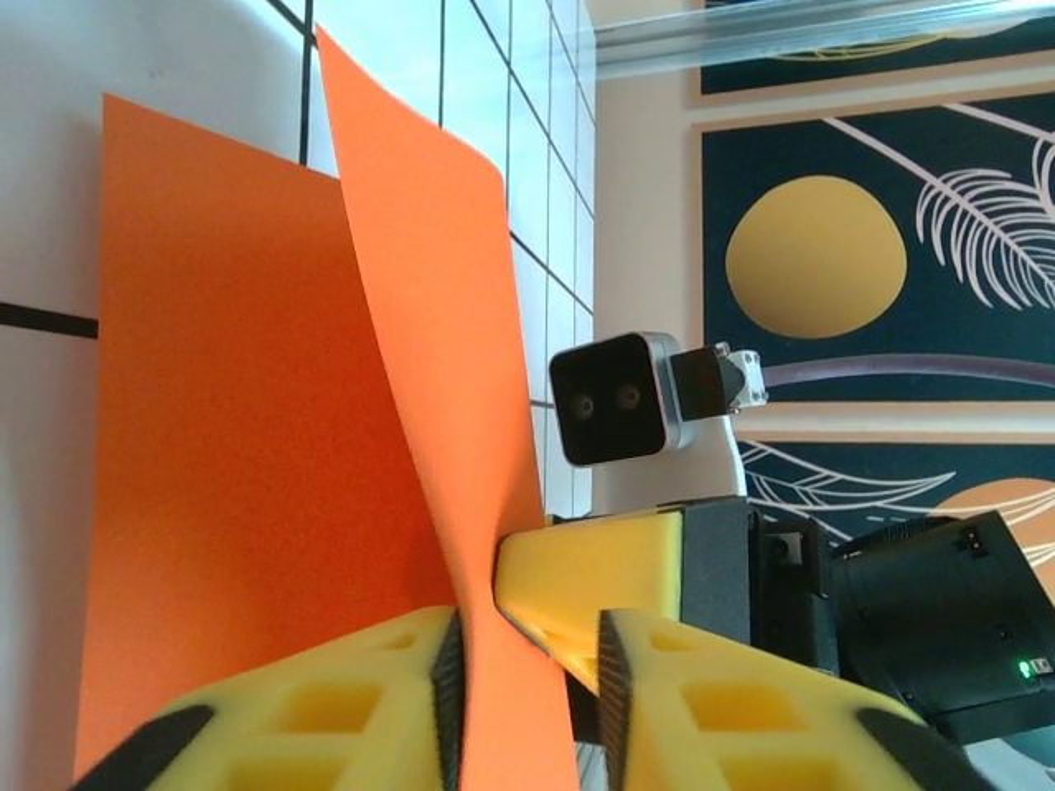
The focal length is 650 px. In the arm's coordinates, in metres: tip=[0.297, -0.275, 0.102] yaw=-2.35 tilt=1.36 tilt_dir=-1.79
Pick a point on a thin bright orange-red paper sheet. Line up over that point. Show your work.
Thin bright orange-red paper sheet: at (455, 279)
Spot straight below the gripper: (37, 599)
Offset right in the image ≈ 0.030 m
Offset up in the image ≈ 0.062 m
Image right, in the arm's axes = (cos(yaw), sin(yaw)) = (cos(-2.35), sin(-2.35)) = (-0.703, -0.711)
Image up, in the arm's axes = (-sin(yaw), cos(yaw)) = (0.711, -0.703)
Move = offset right × image right + offset up × image up = 0.030 × (-0.703, -0.711) + 0.062 × (0.711, -0.703) = (0.023, -0.065) m
Target = tip + move = (0.297, -0.275) + (0.023, -0.065) = (0.320, -0.340) m
Distance to move = √(0.023² + (-0.065)²) = 0.069 m
Lined up before the move (within 0.02 m)? 0.069 ≥ 0.02, so no
